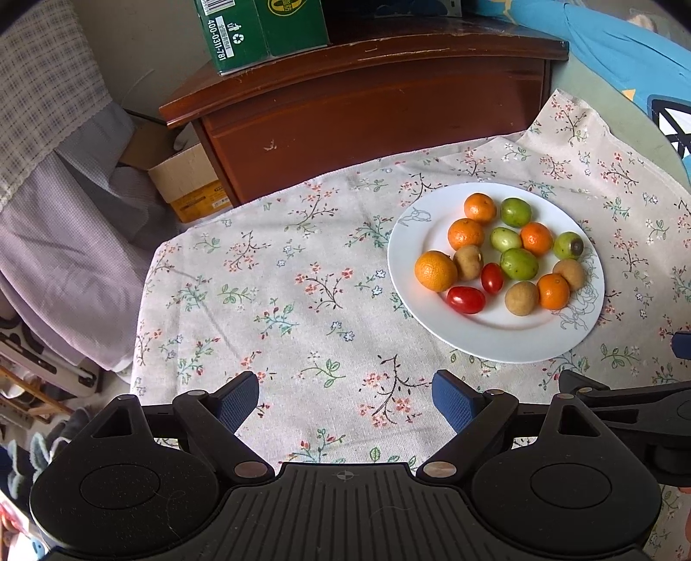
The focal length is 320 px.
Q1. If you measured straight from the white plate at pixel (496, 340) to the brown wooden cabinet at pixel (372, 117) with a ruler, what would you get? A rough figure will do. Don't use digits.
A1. twenty-seven centimetres

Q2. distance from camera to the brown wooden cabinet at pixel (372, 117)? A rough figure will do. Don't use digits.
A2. thirty-two centimetres

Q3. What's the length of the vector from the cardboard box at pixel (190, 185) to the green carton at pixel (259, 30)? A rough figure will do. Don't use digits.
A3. thirty centimetres

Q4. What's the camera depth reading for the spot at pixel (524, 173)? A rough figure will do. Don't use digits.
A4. thirty-three centimetres

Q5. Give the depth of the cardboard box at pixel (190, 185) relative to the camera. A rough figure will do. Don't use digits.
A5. forty-five centimetres

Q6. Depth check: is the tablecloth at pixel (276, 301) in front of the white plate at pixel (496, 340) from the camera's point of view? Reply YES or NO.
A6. NO

